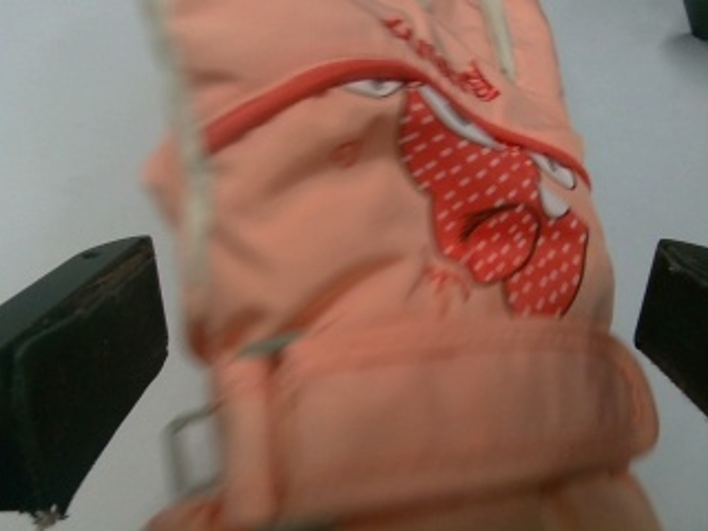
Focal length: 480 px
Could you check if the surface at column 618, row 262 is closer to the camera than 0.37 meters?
yes
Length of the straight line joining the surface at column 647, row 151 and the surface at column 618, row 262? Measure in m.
0.047 meters
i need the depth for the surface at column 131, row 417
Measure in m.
0.151 meters
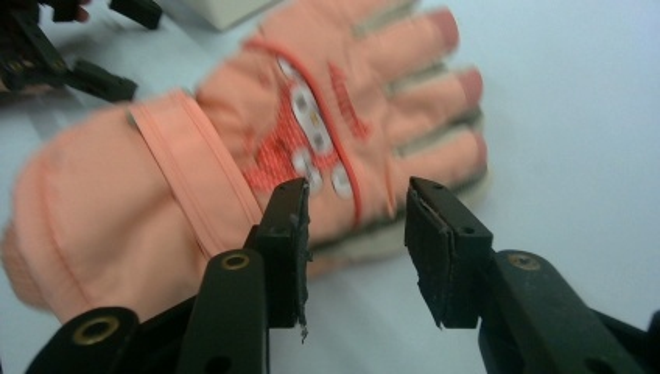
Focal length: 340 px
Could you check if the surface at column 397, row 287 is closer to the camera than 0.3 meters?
yes
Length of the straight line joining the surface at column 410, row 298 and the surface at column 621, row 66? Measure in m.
0.226 meters
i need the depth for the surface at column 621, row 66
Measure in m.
0.236 meters
